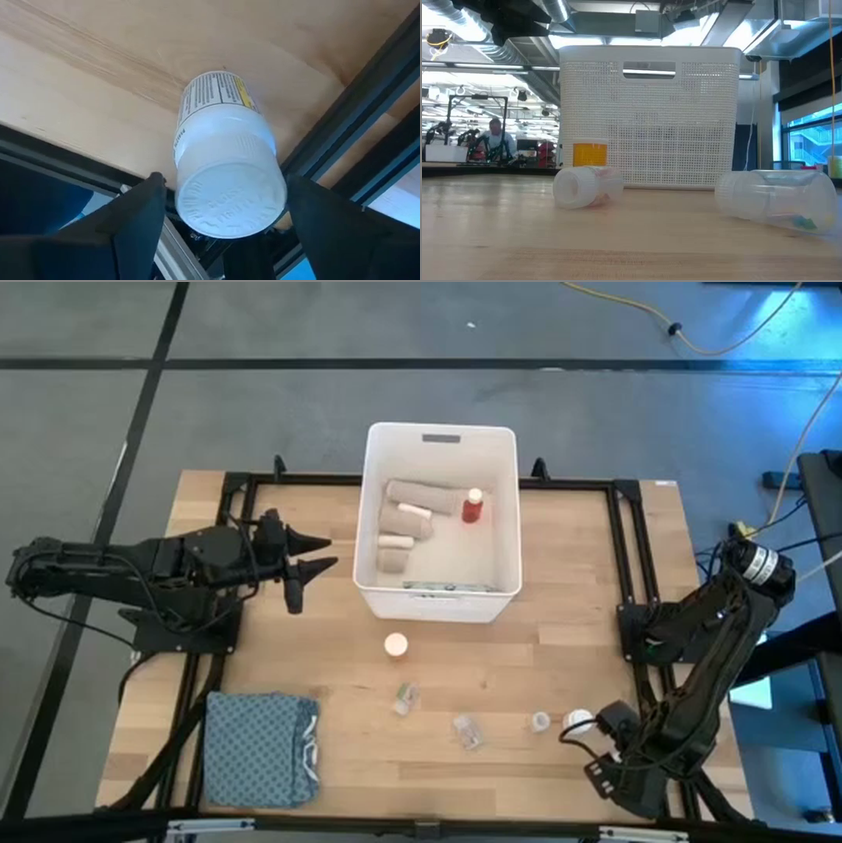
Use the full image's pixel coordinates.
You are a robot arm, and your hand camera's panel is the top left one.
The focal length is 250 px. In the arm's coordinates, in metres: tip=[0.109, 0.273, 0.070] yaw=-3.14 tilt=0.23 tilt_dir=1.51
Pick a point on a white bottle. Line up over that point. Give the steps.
White bottle: pixel (225, 162)
Where the gripper would land: (230, 183)
Gap right in the picture ≈ -0.004 m
Gap up in the picture ≈ 0.023 m
Picture right, in the arm's axes = (cos(yaw), sin(yaw)) = (cos(-3.14), sin(-3.14)) = (-1.000, -0.002)
Picture up, in the arm's axes = (-sin(yaw), cos(yaw)) = (0.002, -1.000)
Move = gap right × picture right + gap up × picture up = -0.004 × (-1.000, -0.002) + 0.023 × (0.002, -1.000) = (0.004, -0.023) m
New position = tip + move = (0.109, 0.273) + (0.004, -0.023) = (0.113, 0.250) m
Distance to move = √(0.004² + (-0.023)²) = 0.023 m
Already lined up (within 0.02 m)? 0.023 ≥ 0.02, so no
